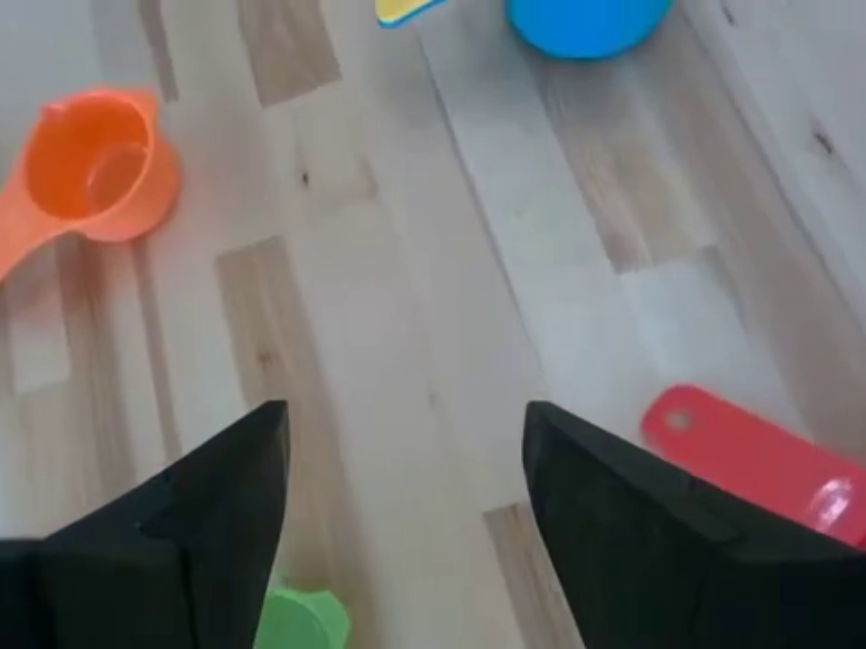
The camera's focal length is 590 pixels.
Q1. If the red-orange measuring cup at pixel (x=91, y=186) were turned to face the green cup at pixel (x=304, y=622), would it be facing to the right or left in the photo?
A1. Right.

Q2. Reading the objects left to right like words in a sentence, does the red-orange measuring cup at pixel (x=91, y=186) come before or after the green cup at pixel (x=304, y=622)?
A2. Before.

